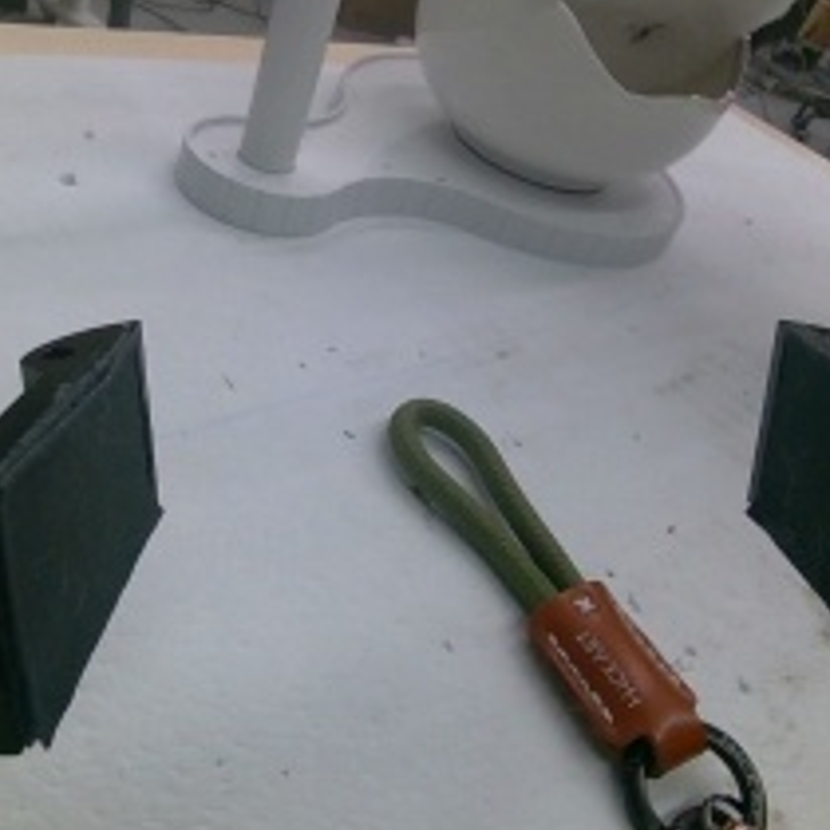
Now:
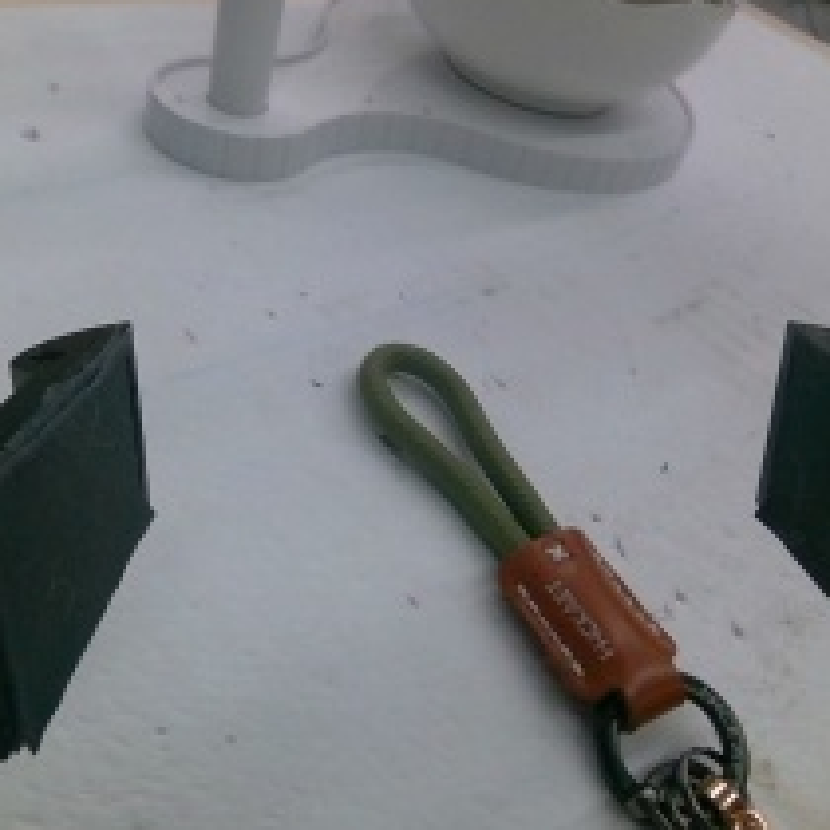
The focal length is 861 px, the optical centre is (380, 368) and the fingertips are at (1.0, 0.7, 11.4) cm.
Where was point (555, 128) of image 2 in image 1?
[558, 203]
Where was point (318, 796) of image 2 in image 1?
out of view
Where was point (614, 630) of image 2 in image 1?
[639, 679]
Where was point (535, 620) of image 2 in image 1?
[565, 668]
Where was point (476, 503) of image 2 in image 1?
[504, 555]
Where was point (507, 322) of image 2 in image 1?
[521, 384]
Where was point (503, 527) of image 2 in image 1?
[532, 579]
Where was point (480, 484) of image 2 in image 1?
[507, 536]
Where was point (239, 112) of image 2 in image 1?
[268, 170]
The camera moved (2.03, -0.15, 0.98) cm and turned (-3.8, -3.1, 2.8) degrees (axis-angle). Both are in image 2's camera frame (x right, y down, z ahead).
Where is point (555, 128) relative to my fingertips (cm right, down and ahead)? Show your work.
In image 1: (558, 203)
Lens distortion: small
Corrected for the turn = (558, 203) rotated by (3.8, 3.1, -2.8) degrees = (600, 130)
Disparity in x = 600 - 555 = 45 px
Pixels from centre = 600 - 380 = 220 px
Depth = (focal length * move right - pixels from centre * move ahead) / disparity = (861 * 2.03 - 220 * 0.98) / 45 = (1747.83 - 215.6) / 45 = 1532.23 / 45 = 34.0 cm
Right of the camera = (x - centre x) * depth / focal length = (555 - 380) * 34.0 / 861 = 6.9 cm
Down from the camera = (y - centre y) * depth / focal length = (128 - 368) * 34.0 / 861 = -9.5 cm
Offset = (right, down, depth) - fingertips = (6.9, -9.5, 34.0) - (1.0, 0.7, 11.4) = (5.9, -10.2, 22.6) cm
If I closed now, would that point be between the fingertips? no
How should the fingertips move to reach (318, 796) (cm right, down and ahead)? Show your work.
In image 1: out of view, so can't triangulate
Depth by eye: about 14.1 cm
Right of the camera = (x - centre x) * depth / focal length = (318 - 380) * 14.1 / 861 = -1.0 cm
Down from the camera = (y - centre y) * depth / focal length = (796 - 368) * 14.1 / 861 = 7.0 cm
Offset = (right, down, depth) - fingertips = (-1.0, 7.0, 14.1) - (1.0, 0.7, 11.4) = (-2.0, 6.3, 2.7) cm
If I closed now, would that point be between the fingertips? no
